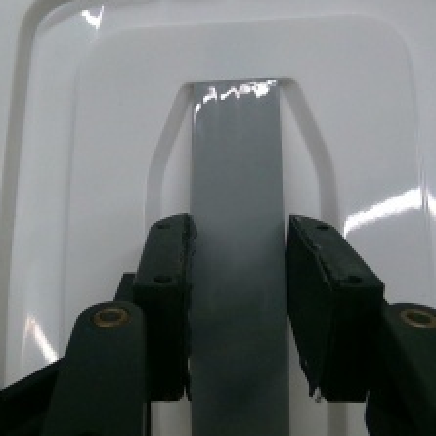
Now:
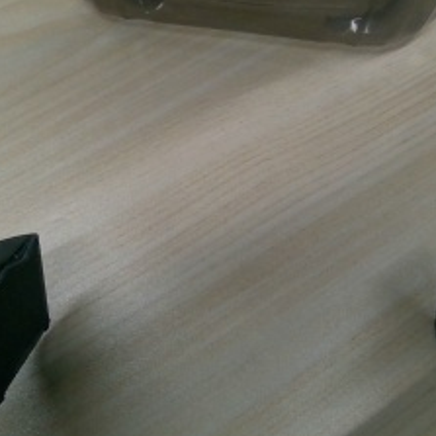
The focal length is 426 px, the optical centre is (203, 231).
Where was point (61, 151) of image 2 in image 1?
out of view
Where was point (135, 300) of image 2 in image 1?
out of view
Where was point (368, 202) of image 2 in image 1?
out of view
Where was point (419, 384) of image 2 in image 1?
out of view
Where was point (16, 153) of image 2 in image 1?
out of view
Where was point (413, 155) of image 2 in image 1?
out of view
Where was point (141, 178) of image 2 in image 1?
out of view
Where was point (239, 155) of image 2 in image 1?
out of view
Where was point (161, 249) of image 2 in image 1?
out of view
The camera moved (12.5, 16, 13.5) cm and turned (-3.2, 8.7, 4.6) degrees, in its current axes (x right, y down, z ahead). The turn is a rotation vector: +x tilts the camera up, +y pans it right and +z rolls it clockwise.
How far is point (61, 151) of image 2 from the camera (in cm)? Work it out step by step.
Match in image 1: out of view, so can't triangulate
Depth ≈ 13.0 cm
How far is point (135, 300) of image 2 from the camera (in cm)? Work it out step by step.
Match in image 1: out of view, so can't triangulate
Depth ≈ 10.9 cm
